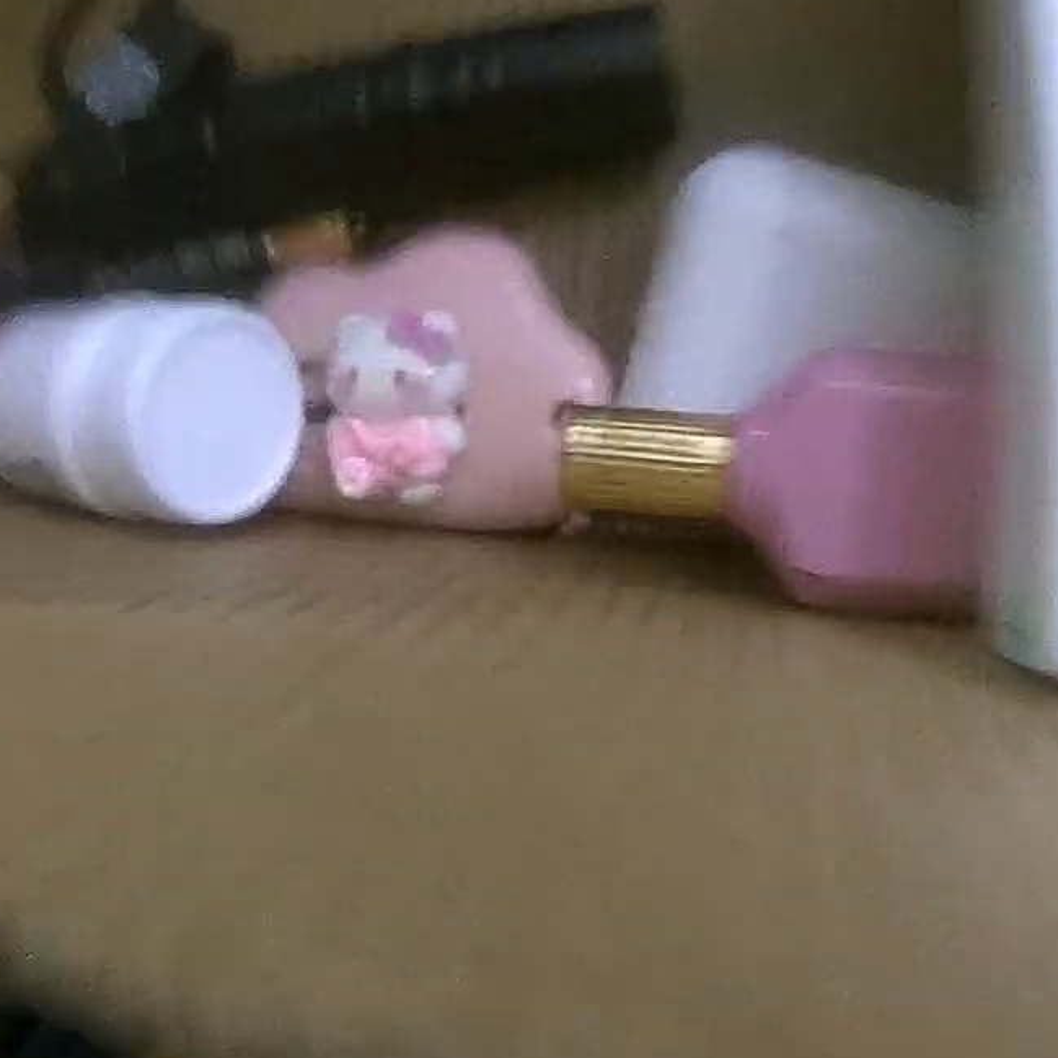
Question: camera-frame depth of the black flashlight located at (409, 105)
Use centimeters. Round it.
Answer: 11

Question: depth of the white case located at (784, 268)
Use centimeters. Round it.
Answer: 10

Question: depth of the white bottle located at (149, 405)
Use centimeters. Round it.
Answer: 10

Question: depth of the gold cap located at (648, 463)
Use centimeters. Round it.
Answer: 10

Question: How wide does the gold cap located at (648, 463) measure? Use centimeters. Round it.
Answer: 1

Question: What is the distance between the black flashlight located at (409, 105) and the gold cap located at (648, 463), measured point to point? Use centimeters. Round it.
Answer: 5

